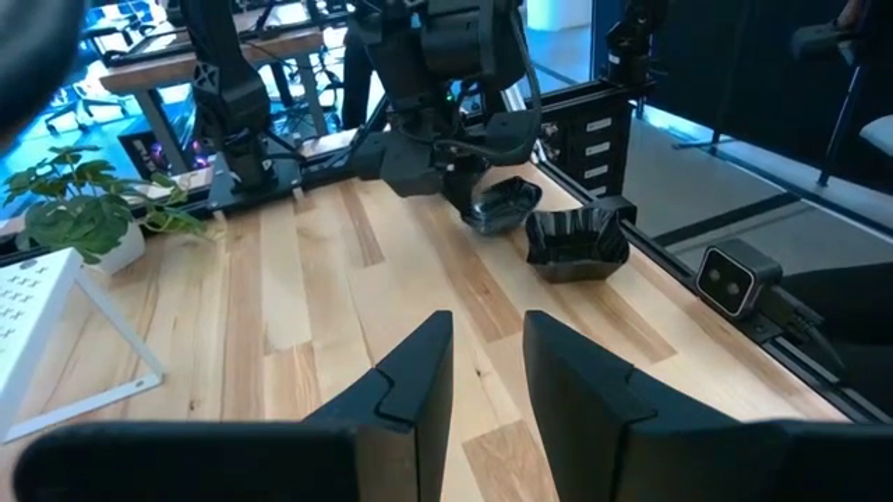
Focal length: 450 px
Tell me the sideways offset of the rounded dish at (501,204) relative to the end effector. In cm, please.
right: 4.5

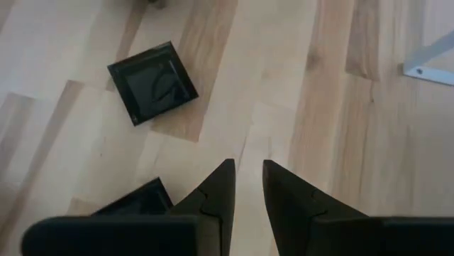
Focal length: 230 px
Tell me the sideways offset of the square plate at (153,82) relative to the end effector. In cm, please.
left: 7.9

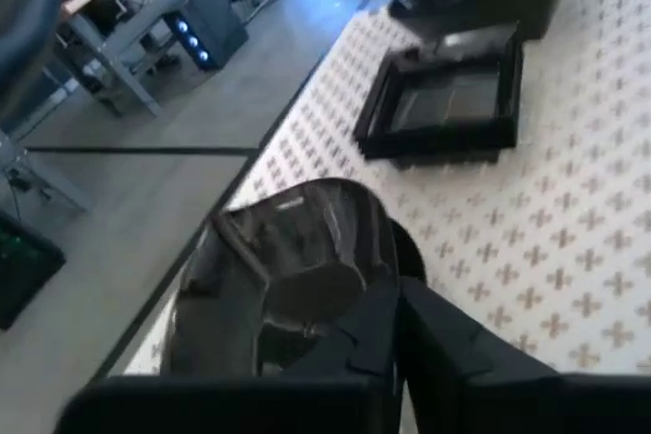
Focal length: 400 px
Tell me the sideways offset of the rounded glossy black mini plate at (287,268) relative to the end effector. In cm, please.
left: 3.4

